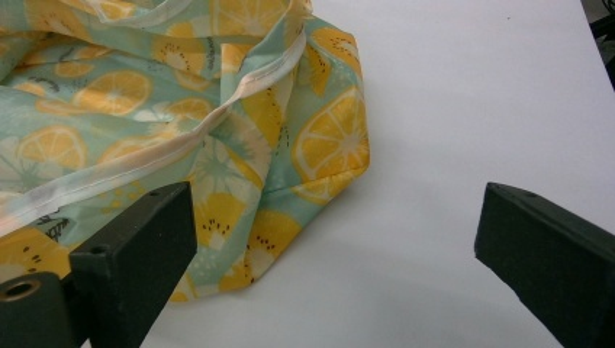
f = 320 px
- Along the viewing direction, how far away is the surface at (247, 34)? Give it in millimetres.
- Approximately 153 mm
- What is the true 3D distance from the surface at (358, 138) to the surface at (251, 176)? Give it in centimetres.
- Approximately 5.1 cm
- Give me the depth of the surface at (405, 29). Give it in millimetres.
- Approximately 241 mm
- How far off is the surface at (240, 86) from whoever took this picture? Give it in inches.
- Approximately 4.1 in
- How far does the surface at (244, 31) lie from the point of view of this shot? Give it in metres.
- Approximately 0.152 m
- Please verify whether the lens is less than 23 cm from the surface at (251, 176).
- Yes
